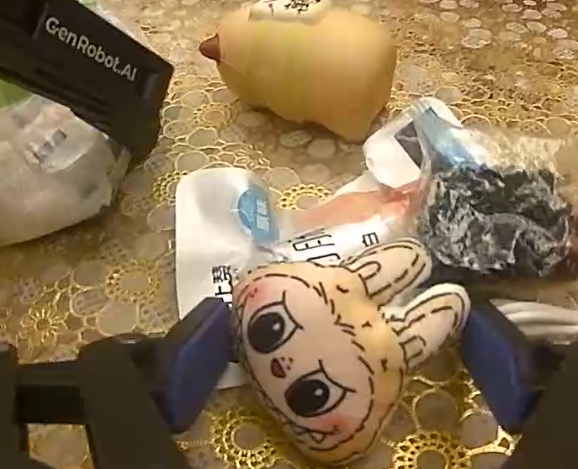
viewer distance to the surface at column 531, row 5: 0.32 meters
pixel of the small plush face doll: column 329, row 363
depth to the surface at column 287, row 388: 0.13 meters
